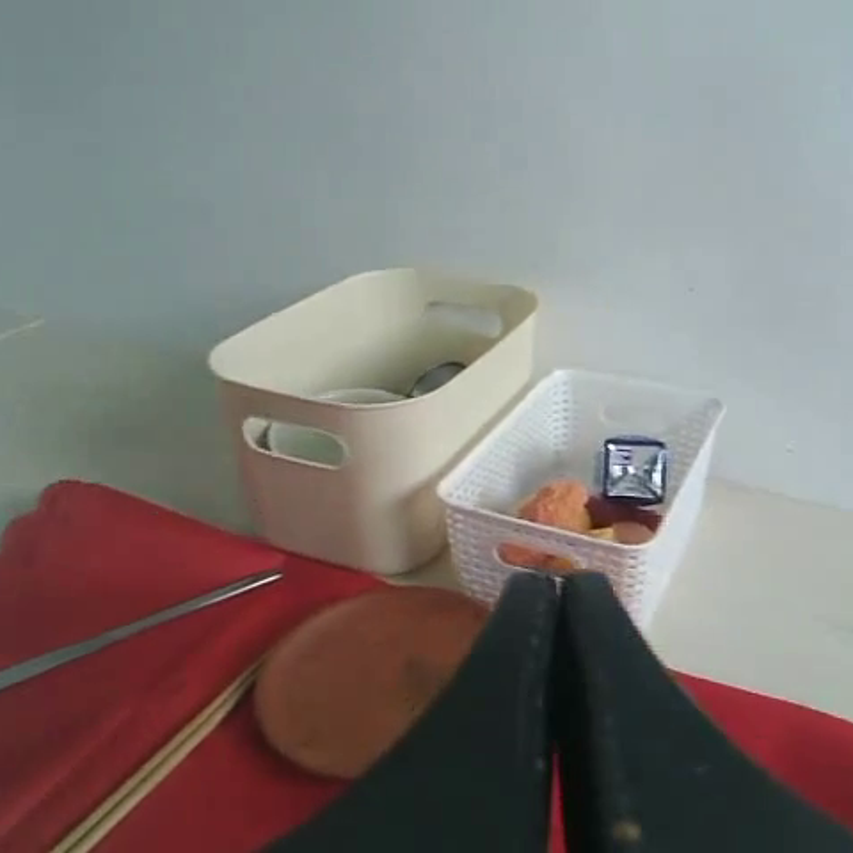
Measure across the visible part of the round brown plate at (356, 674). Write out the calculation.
Physical span: about 14.2 cm
Edges: (279, 751), (439, 590)
Span in the image = sqrt((439 - 279)^2 + (751 - 590)^2) = 227 px
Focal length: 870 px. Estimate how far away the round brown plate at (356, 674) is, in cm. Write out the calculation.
Distance from the camera = focal length * physical span / span in the image = 870 * 14.2 / 227 = 54.4 cm
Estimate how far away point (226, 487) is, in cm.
71.4
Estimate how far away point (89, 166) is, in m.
0.889
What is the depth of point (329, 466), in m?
0.571
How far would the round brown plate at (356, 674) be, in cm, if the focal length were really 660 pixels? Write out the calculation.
Distance from the camera = focal length * physical span / span in the image = 660 * 14.2 / 227 = 41.3 cm
